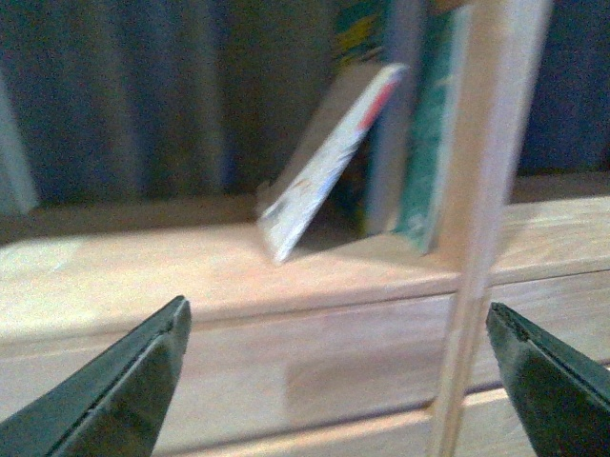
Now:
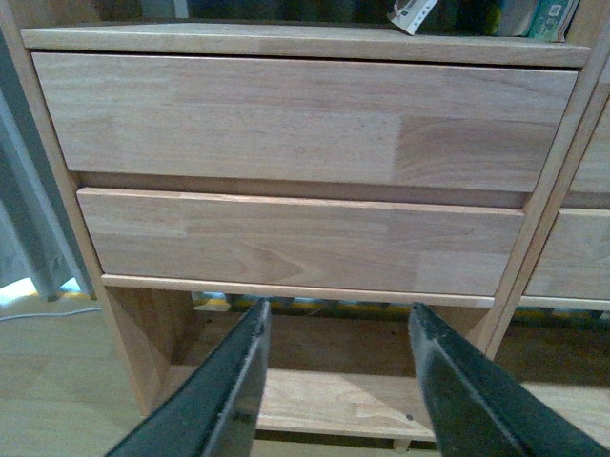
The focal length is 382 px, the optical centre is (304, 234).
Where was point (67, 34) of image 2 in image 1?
out of view
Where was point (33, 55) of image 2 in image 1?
out of view
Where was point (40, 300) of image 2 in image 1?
out of view
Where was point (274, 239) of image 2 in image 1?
hidden
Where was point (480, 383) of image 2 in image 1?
on the gripper
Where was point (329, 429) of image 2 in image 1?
out of view
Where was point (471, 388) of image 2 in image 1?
on the gripper
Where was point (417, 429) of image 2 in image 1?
out of view
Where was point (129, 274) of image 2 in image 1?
hidden
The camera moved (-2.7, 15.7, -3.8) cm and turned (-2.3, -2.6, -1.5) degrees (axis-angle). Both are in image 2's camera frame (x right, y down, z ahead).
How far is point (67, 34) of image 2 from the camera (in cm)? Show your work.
In image 1: out of view, so can't triangulate
Depth by eye ≈ 36.3 cm
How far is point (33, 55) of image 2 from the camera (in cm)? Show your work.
In image 1: out of view, so can't triangulate
Depth by eye ≈ 37.5 cm
